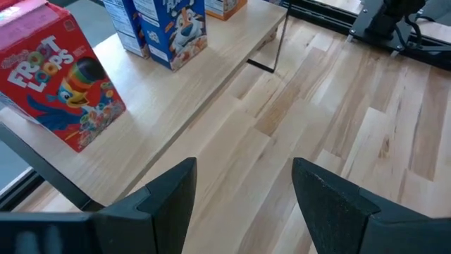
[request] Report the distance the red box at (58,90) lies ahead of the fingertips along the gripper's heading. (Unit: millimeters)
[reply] Measured along the approach axis, the fingertips are short of the red box at (58,90) by 95mm.
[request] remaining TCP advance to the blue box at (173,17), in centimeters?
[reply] The approach-axis offset between the TCP and the blue box at (173,17) is 18.3cm.
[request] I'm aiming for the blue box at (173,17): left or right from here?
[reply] Aligning the TCP with the blue box at (173,17) requires a shift to the left.
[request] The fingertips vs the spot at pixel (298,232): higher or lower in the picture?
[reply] The fingertips are higher in the picture.
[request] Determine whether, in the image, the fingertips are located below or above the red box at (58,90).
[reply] In the image, the fingertips are below the red box at (58,90).
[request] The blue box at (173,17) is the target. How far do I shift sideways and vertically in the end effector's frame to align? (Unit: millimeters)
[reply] Aligning the claw with the blue box at (173,17) in the end effector's frame takes 71mm left and 85mm up.
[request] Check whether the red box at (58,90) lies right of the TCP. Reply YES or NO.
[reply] NO
